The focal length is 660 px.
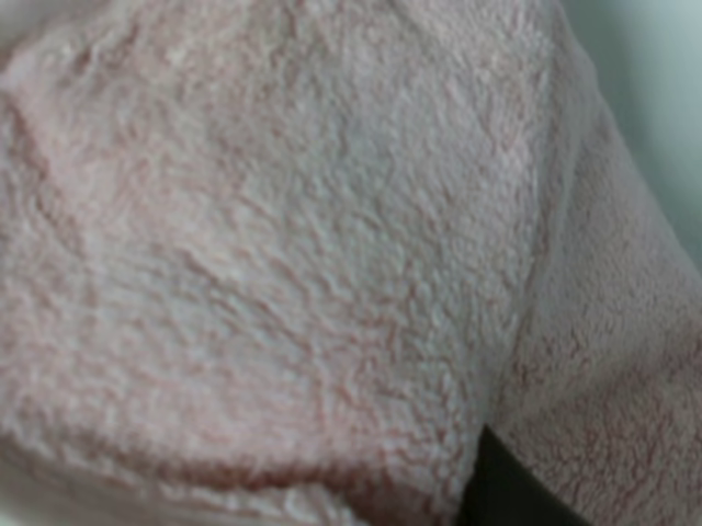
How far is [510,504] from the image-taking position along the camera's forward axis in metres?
0.082

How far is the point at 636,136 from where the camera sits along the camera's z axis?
0.860 ft

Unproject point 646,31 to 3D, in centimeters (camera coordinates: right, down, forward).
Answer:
(11.0, -9.0, 25.5)

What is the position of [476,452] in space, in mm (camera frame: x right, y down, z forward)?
(17, 26, 93)

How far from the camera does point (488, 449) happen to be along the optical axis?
0.094m

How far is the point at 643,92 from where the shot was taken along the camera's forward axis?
25.9 centimetres

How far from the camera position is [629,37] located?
25.6cm

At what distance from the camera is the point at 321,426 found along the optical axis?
8.6 centimetres

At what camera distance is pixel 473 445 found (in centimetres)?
9.4

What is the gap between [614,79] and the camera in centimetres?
25.9

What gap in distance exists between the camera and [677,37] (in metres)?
0.254

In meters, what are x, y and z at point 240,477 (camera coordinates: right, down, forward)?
(-0.014, 0.026, 0.082)

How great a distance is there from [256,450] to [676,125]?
0.779ft
